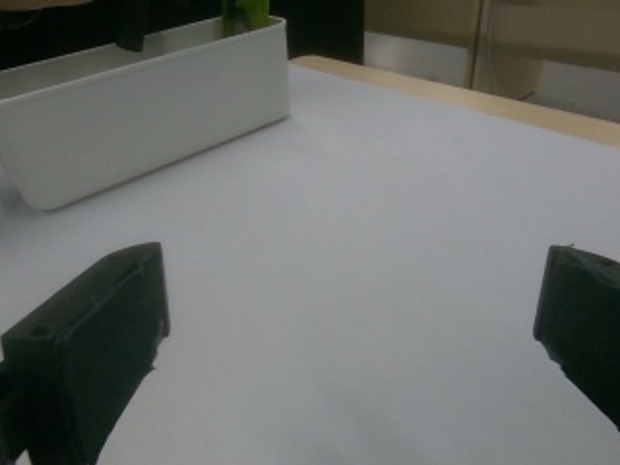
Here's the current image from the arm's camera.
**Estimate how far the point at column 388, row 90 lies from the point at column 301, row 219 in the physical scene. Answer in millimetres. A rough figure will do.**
259 mm

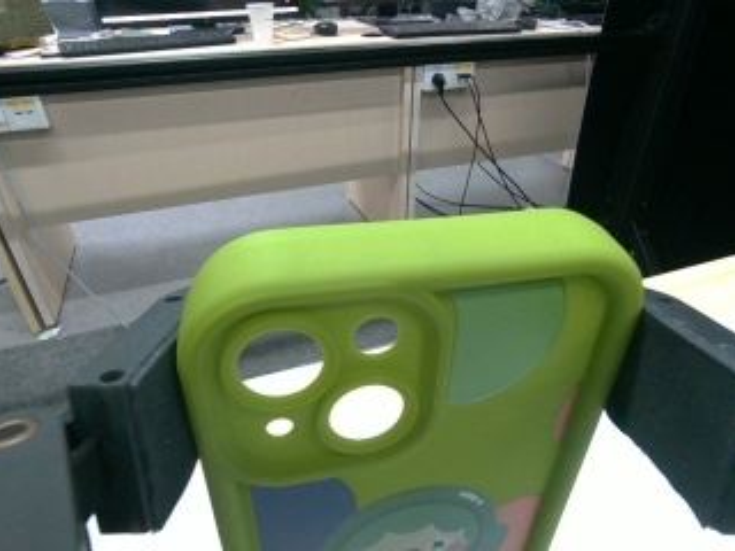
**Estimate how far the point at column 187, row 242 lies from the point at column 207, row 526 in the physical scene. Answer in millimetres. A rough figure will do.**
1849 mm

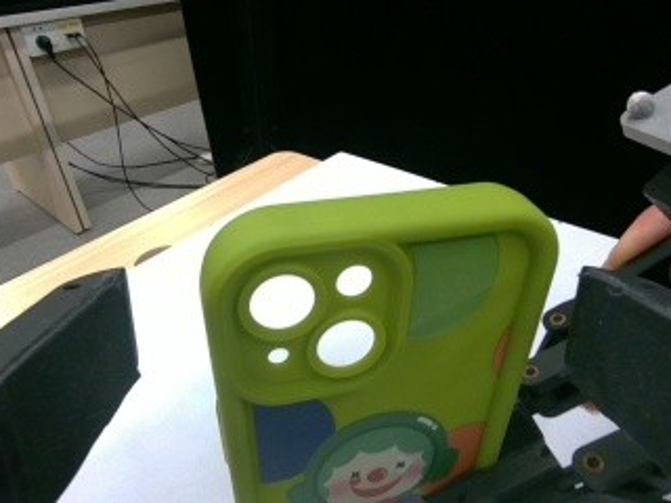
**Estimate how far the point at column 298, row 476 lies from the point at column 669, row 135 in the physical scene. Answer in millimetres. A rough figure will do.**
122 mm

